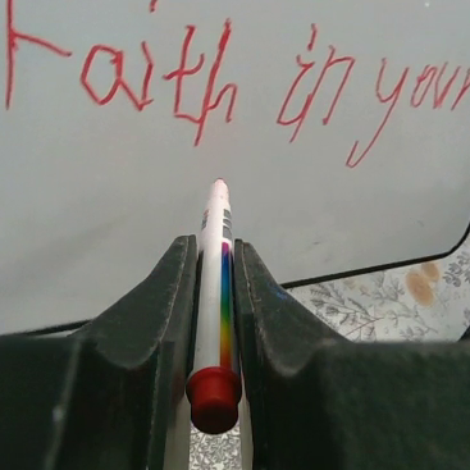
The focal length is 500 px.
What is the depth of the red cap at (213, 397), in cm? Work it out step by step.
True span ≈ 1.1 cm
Edge pixels: (213, 368), (213, 433)
Span in pixels = 433 - 368 = 65 px
Distance = focal length × true span / span in pixels = 500 × 1.1 / 65 = 8.5 cm
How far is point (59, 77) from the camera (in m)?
0.22
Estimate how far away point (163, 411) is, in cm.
6.2
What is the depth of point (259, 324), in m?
0.09
